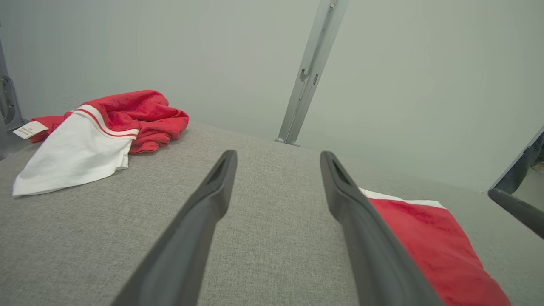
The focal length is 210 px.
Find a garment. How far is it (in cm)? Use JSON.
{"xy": [121, 124], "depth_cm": 29.5}
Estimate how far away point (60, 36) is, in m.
0.62
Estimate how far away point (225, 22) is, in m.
0.62
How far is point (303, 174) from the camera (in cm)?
37.1
